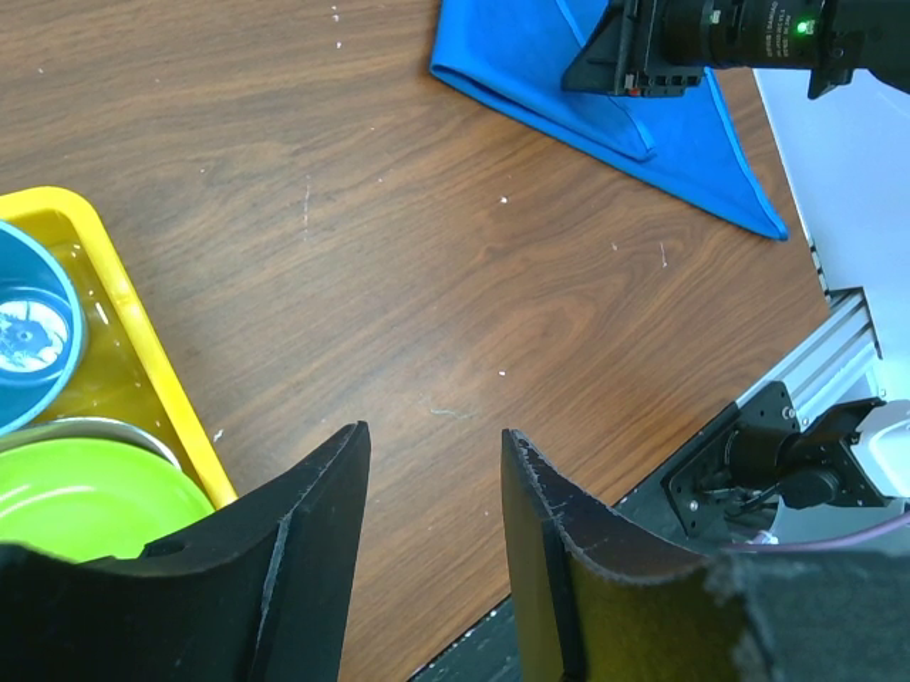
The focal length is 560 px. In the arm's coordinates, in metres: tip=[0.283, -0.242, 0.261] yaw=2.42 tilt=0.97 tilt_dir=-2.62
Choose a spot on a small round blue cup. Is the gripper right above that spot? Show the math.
Small round blue cup: pixel (43, 323)
Spot straight below the gripper: (286, 400)
Gap right in the image ≈ -0.134 m
Gap up in the image ≈ 0.045 m
Image right, in the arm's axes = (cos(yaw), sin(yaw)) = (cos(2.42), sin(2.42)) = (-0.751, 0.661)
Image up, in the arm's axes = (-sin(yaw), cos(yaw)) = (-0.661, -0.751)
Move = gap right * image right + gap up * image up = -0.134 * (-0.751, 0.661) + 0.045 * (-0.661, -0.751) = (0.071, -0.122) m
Target = tip + move = (0.283, -0.242) + (0.071, -0.122) = (0.354, -0.364) m
Distance to move = sqrt(0.071^2 + (-0.122)^2) = 0.141 m
Lined up (within 0.02 m)? 0.141 >= 0.02, so no
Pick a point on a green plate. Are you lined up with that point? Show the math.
Green plate: pixel (80, 498)
Spot straight below the gripper: (286, 400)
Gap right in the image ≈ -0.106 m
Gap up in the image ≈ -0.044 m
Image right, in the arm's axes = (cos(yaw), sin(yaw)) = (cos(2.42), sin(2.42)) = (-0.751, 0.661)
Image up, in the arm's axes = (-sin(yaw), cos(yaw)) = (-0.661, -0.751)
Move = gap right * image right + gap up * image up = -0.106 * (-0.751, 0.661) + (-0.044) * (-0.661, -0.751) = (0.109, -0.037) m
Target = tip + move = (0.283, -0.242) + (0.109, -0.037) = (0.392, -0.279) m
Distance to move = sqrt(0.109^2 + (-0.037)^2) = 0.115 m
Lined up (within 0.02 m)? 0.115 >= 0.02, so no
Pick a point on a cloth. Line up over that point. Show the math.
Cloth: pixel (504, 53)
Spot straight below the gripper: (286, 400)
Gap right in the image ≈ 0.162 m
Gap up in the image ≈ 0.278 m
Image right, in the arm's axes = (cos(yaw), sin(yaw)) = (cos(2.42), sin(2.42)) = (-0.751, 0.661)
Image up, in the arm's axes = (-sin(yaw), cos(yaw)) = (-0.661, -0.751)
Move = gap right * image right + gap up * image up = 0.162 * (-0.751, 0.661) + 0.278 * (-0.661, -0.751) = (-0.305, -0.102) m
Target = tip + move = (0.283, -0.242) + (-0.305, -0.102) = (-0.022, -0.344) m
Distance to move = sqrt((-0.305)^2 + (-0.102)^2) = 0.322 m
Lined up before the move (within 0.02 m)? 0.322 >= 0.02, so no
